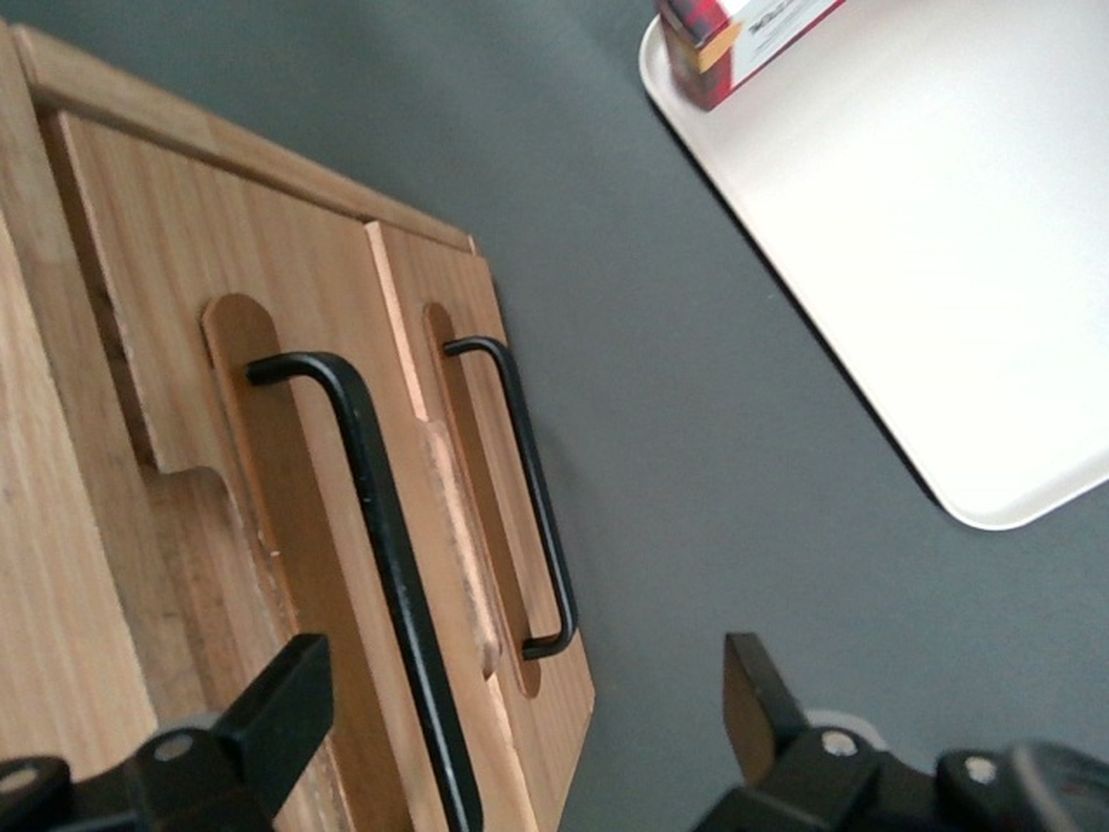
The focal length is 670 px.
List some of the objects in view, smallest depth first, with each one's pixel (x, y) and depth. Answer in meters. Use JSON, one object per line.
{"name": "wooden cabinet", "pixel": [167, 524], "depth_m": 0.166}
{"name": "red box", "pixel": [714, 47], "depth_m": 0.332}
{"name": "white tray", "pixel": [927, 179], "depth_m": 0.394}

